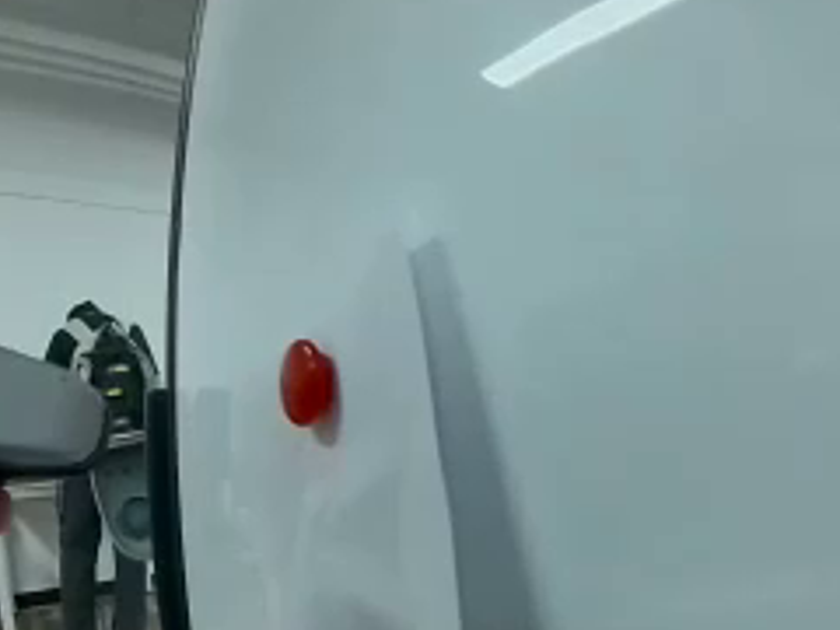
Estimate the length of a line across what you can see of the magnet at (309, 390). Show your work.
Real size: about 3.0 cm
Edge pixels: (309, 341), (309, 428)
Size in pixels = 428 - 341 = 87 px
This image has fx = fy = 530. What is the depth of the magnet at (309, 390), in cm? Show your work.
Depth = focal length * real size / size in pixels = 530 * 3.0 / 87 = 18.3 cm
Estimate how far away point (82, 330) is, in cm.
172.7
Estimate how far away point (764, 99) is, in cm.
7.5
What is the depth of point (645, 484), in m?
0.095
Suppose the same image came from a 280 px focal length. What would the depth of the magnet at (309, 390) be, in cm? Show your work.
Depth = focal length * real size / size in pixels = 280 * 3.0 / 87 = 9.7 cm
